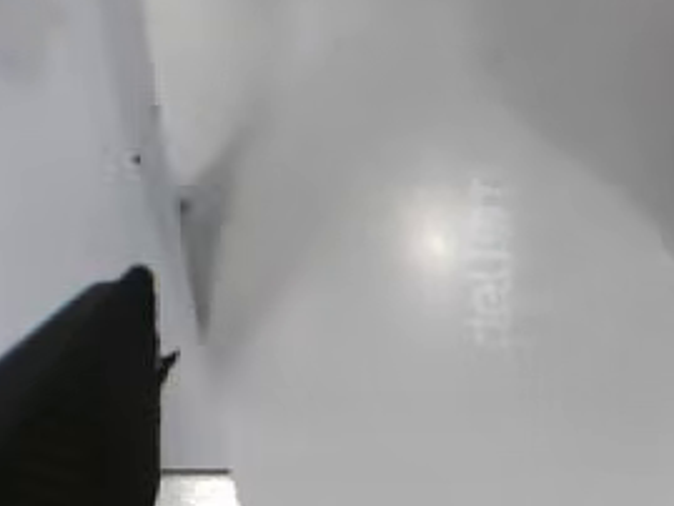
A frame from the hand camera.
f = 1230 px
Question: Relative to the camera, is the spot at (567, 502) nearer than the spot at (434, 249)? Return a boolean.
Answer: false

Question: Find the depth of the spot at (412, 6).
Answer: 107 mm

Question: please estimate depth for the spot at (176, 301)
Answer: 174 mm

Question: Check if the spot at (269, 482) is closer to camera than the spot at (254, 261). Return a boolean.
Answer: false

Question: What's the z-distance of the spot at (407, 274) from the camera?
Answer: 122 mm

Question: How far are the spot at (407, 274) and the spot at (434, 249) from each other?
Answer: 4 mm

